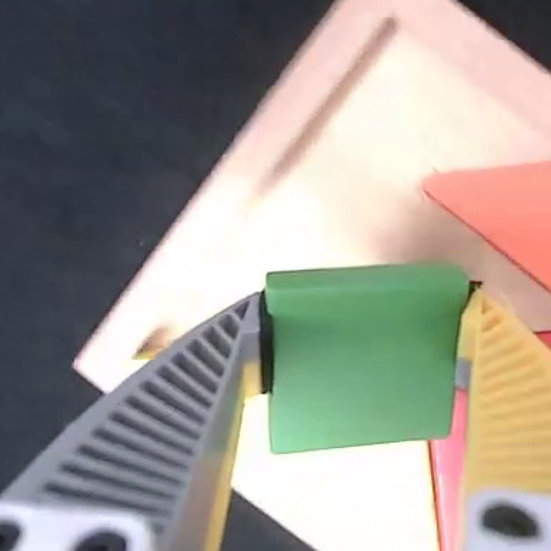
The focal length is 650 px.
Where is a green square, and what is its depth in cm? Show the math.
Position in the image: (364, 336)
Edge pixels: (365, 267), (373, 443)
Span in pixels = sqrt((373 - 365)^2 + (443 - 267)^2) = 176 px
Physical span ≈ 3.7 cm
Depth = focal length * physical span / span in pixels = 650 * 3.7 / 176 = 13.7 cm
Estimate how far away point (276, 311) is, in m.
0.122
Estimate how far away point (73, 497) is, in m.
0.078
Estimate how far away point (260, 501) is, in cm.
16.2
